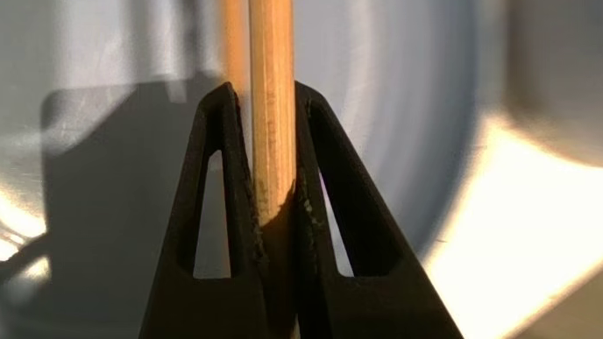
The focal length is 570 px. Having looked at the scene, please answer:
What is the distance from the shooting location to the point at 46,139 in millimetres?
158

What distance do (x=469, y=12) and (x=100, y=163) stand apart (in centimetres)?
11.8

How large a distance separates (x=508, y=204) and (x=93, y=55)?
156 mm

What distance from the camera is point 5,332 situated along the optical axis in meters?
0.15

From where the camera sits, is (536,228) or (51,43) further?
(536,228)

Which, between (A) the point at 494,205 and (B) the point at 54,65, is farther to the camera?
(A) the point at 494,205

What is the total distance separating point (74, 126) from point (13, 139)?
1.8 centimetres

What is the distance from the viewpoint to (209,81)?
0.566 feet

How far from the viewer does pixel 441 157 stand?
174 mm

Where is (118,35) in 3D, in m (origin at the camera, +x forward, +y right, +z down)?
(0.164, -0.056, -0.041)

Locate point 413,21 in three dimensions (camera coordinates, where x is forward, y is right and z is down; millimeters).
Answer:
(180, 34, -46)

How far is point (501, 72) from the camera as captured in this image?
0.21 m

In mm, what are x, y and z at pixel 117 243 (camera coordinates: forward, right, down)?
(164, -55, 22)

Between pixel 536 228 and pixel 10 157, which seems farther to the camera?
pixel 536 228

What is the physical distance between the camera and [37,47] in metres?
0.16

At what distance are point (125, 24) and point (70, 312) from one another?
87mm

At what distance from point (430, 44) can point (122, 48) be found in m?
0.09

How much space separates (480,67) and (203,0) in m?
0.09

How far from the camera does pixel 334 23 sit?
0.18 metres

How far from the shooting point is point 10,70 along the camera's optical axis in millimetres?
154

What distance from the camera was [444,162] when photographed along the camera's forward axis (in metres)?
0.17
